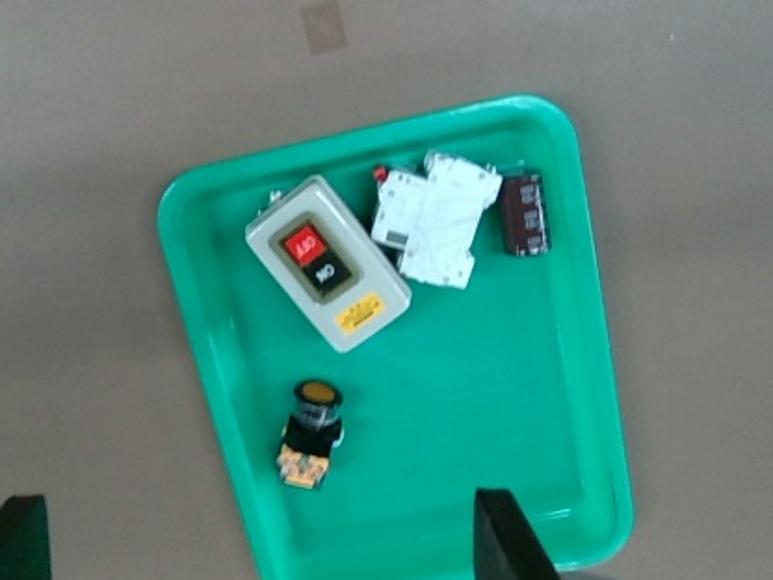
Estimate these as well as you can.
Input: lateral offset of the green tray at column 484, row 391 from the end effector's fingertips.
Output: 5.1in right.
Input: How far should the end effector advance along its axis to be level with the green tray?
Output: 13.0in.
